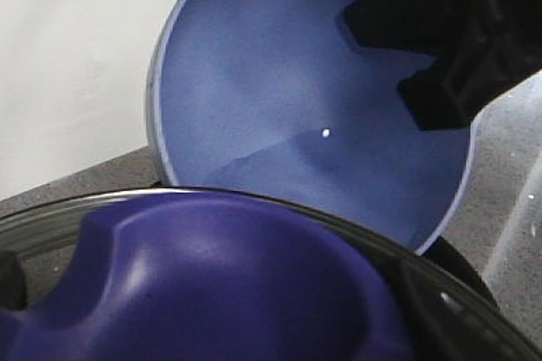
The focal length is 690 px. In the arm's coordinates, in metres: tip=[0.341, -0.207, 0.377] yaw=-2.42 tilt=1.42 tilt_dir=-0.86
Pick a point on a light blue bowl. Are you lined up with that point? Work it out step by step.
Light blue bowl: pixel (270, 104)
Where the gripper would land if lowered straight down: (194, 304)
Error right in the image ≈ 0.045 m
Error up in the image ≈ 0.198 m
Image right, in the arm's axes = (cos(yaw), sin(yaw)) = (cos(-2.42), sin(-2.42)) = (-0.751, -0.661)
Image up, in the arm's axes = (-sin(yaw), cos(yaw)) = (0.661, -0.751)
Move = error right × image right + error up × image up = 0.045 × (-0.751, -0.661) + 0.198 × (0.661, -0.751) = (0.097, -0.178) m
Target = tip + move = (0.341, -0.207) + (0.097, -0.178) = (0.438, -0.385) m
Length of the move = √(0.097² + (-0.178)²) = 0.203 m
Lined up (within 0.02 m)? 0.203 ≥ 0.02, so no
